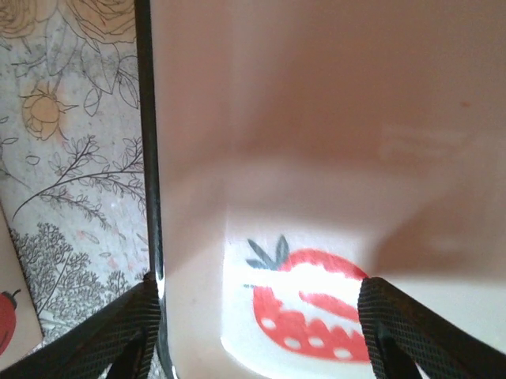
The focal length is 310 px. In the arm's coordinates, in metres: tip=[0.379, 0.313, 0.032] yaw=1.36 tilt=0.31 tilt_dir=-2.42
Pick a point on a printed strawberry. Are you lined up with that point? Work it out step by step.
Printed strawberry: at (316, 309)
Where the gripper would land: (270, 269)
Error right in the picture ≈ 0.016 m
Error up in the picture ≈ -0.015 m
Picture right, in the arm's axes = (cos(yaw), sin(yaw)) = (cos(1.36), sin(1.36)) = (0.209, 0.978)
Picture up, in the arm's axes = (-sin(yaw), cos(yaw)) = (-0.978, 0.209)
Move = error right × picture right + error up × picture up = 0.016 × (0.209, 0.978) + (-0.015) × (-0.978, 0.209) = (0.018, 0.013) m
Goal = tip + move = (0.379, 0.313) + (0.018, 0.013) = (0.397, 0.326) m
Distance to move = √(0.018² + 0.013²) = 0.022 m
Lined up (within 0.02 m)? 0.022 ≥ 0.02, so no
